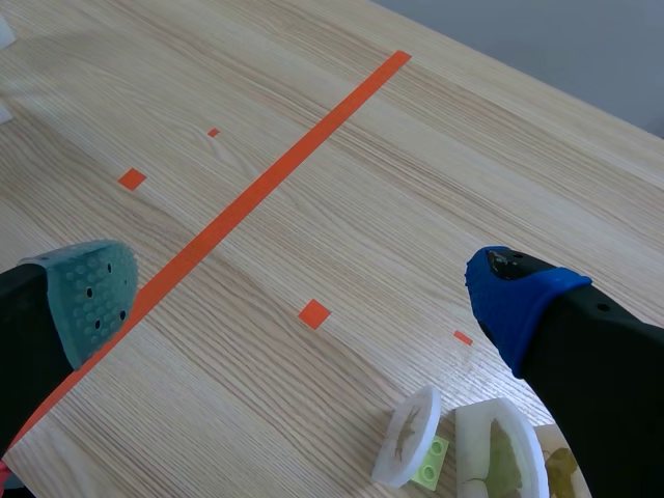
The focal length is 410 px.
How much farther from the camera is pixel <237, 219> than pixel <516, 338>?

10.7 in

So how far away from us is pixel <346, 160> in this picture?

16.0 in

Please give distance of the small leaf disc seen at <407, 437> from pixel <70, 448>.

9.0 in

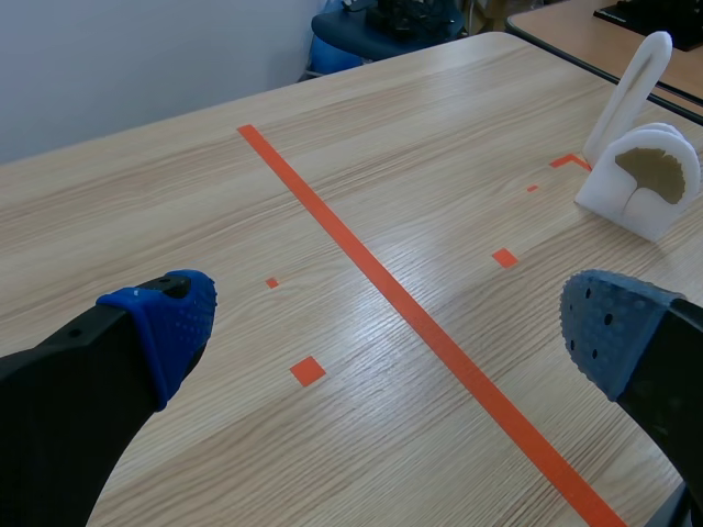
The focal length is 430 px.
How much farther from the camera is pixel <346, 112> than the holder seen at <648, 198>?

5.7 in

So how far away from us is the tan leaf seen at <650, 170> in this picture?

16.1 in

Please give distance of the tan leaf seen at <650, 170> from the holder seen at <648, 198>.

1.1 in

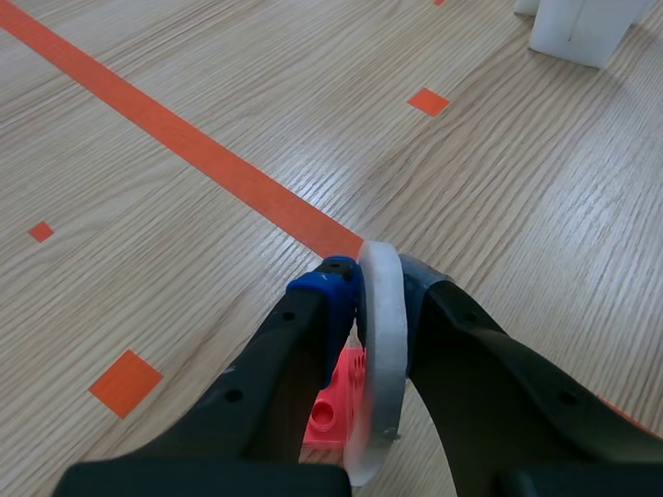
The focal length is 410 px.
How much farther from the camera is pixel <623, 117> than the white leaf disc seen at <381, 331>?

5.2 in

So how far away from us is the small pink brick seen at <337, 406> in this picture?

6.4 in

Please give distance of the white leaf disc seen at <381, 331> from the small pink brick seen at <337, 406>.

2.6 in

